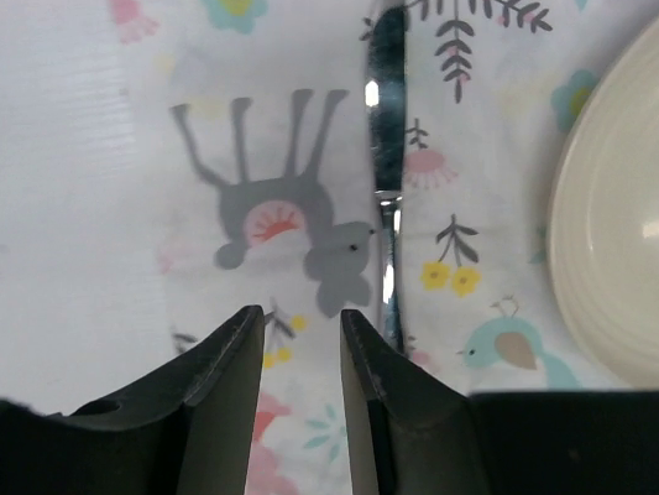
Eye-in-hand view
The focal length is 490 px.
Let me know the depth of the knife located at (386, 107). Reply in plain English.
The range from the camera to the knife located at (386, 107) is 19.9 centimetres.
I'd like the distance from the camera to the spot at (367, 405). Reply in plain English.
The spot at (367, 405) appears at a camera distance of 8.2 centimetres.
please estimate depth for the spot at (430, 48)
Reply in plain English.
The distance between the lens and the spot at (430, 48) is 19.4 centimetres.
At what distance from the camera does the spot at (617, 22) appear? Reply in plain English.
From the viewpoint of this photo, the spot at (617, 22) is 19.6 centimetres away.
